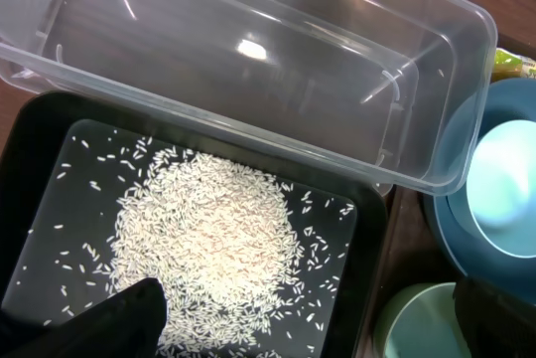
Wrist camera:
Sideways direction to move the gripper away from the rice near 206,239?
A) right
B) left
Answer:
A
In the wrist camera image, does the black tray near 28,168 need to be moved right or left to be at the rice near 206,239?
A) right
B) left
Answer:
A
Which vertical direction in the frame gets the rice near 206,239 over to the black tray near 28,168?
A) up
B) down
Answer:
A
